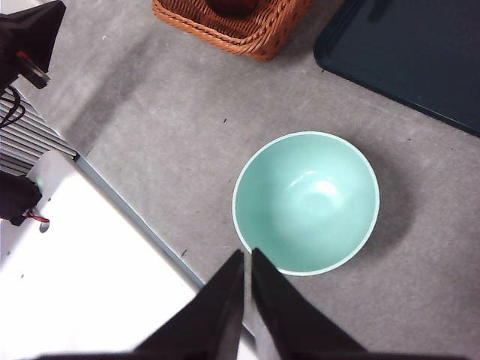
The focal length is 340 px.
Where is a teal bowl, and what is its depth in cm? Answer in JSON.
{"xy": [307, 201], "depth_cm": 32.7}
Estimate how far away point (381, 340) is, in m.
0.270
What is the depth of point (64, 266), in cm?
42.5
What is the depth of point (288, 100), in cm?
37.3
